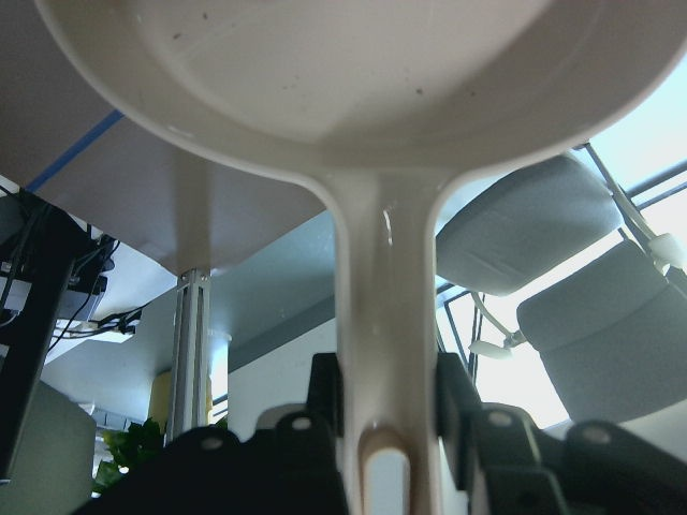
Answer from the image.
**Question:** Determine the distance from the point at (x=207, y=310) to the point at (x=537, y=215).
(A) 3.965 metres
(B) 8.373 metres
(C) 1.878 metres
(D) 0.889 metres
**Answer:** D

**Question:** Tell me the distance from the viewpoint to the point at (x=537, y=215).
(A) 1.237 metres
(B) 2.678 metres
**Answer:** A

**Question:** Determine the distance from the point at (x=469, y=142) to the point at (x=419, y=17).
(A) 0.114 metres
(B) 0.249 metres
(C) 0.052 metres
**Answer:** C

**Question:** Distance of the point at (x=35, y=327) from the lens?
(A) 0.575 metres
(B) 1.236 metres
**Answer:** A

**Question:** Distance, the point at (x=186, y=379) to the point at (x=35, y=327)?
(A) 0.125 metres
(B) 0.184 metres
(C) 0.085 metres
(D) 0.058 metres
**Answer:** B

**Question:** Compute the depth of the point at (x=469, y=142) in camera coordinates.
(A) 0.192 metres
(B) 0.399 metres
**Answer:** A

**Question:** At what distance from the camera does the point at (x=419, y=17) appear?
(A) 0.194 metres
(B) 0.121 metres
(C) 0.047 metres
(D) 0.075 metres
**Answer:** A

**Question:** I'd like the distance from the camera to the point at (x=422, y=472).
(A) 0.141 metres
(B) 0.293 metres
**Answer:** A

